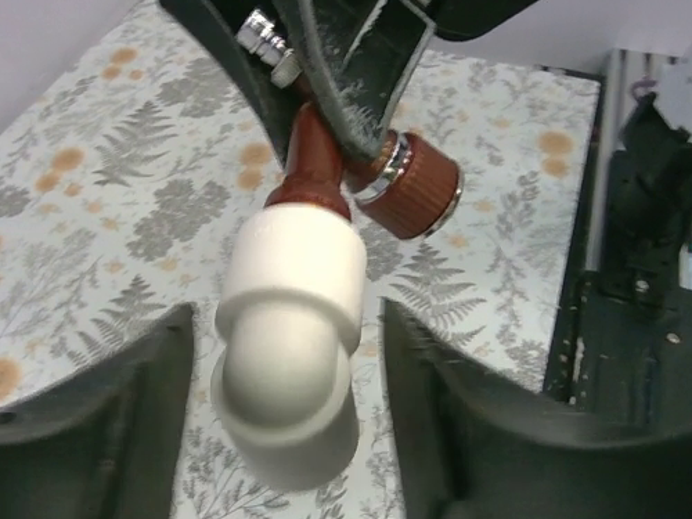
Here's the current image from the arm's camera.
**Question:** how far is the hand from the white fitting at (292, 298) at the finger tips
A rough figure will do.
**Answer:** 3 centimeters.

